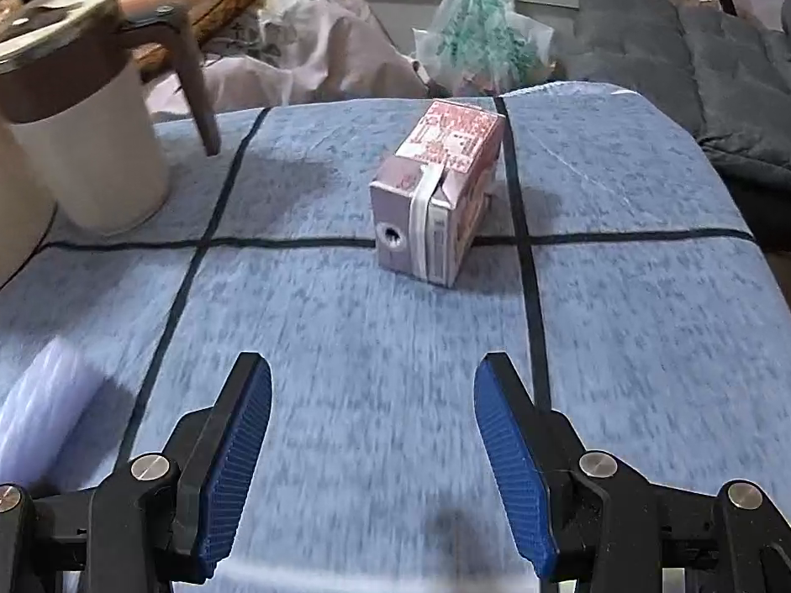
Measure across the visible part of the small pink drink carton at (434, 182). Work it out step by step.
True size ≈ 8.3 cm
Endpoints: (396, 273), (468, 106)
Apparent size = sqrt((468 - 396)^2 + (273 - 106)^2) = 182 px
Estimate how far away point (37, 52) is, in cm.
19.6
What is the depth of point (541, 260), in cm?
22.9
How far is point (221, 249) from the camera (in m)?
0.259
